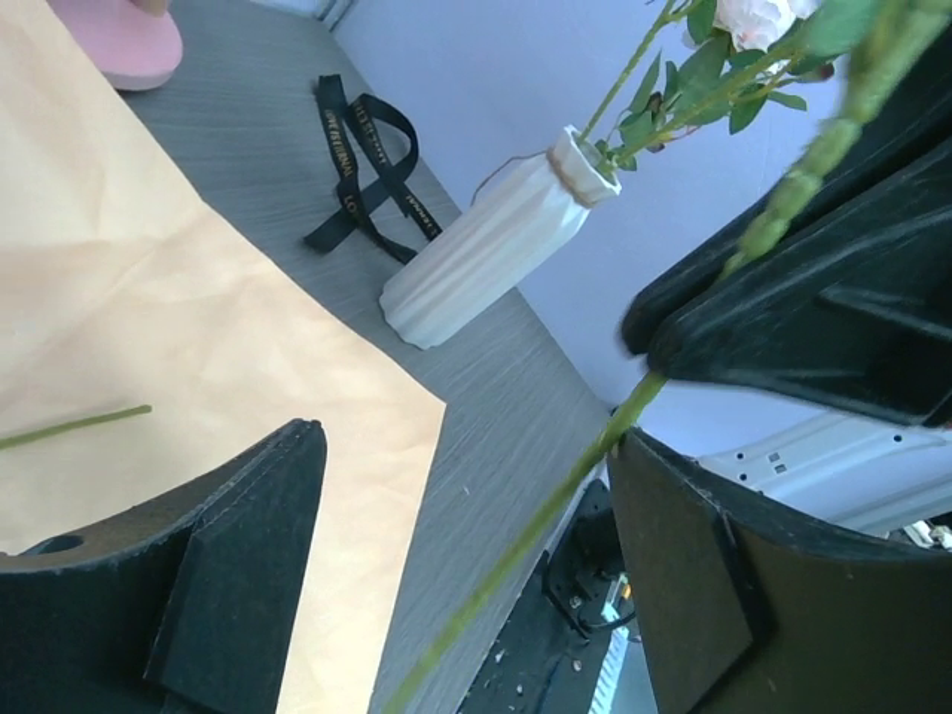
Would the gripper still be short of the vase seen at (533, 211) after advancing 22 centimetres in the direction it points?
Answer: Yes
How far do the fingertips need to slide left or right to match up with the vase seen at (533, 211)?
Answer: Just about 5.1 centimetres to the right.
